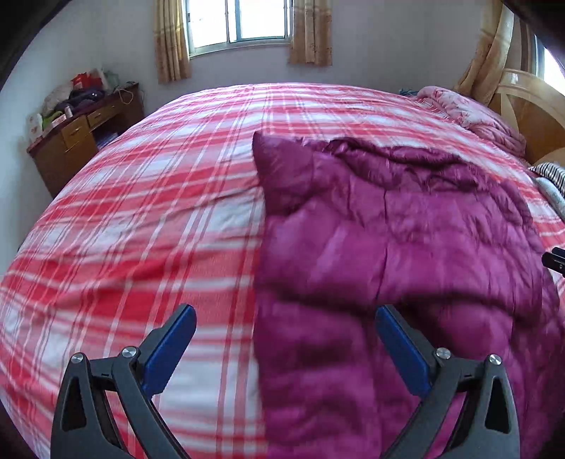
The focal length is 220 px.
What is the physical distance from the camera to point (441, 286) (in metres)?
0.108

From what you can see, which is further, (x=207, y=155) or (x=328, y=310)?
(x=207, y=155)

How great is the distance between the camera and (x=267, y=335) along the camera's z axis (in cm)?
11.8

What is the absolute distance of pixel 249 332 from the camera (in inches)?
5.44

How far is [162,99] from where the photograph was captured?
1511mm

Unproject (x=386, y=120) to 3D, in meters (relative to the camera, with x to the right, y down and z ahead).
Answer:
(0.266, -0.322, 0.459)

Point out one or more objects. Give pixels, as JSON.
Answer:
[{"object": "cluttered wooden dresser", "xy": [81, 138]}, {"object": "curtained window", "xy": [244, 25]}]

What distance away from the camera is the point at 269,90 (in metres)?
0.739

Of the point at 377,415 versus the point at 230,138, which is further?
the point at 230,138

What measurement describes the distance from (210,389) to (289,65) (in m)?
2.087

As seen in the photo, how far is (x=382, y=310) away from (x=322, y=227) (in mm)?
76

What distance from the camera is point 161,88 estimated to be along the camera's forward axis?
56.09 inches

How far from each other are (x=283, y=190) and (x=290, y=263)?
2.69 inches

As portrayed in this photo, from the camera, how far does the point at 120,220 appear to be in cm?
22.0

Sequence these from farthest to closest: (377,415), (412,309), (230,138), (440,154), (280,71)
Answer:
(280,71) > (230,138) > (440,154) > (412,309) > (377,415)

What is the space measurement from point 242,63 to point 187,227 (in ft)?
6.438

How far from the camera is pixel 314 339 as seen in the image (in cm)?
11.2

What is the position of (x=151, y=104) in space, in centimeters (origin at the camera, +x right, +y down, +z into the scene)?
(-133.3, -138.5, 152.8)
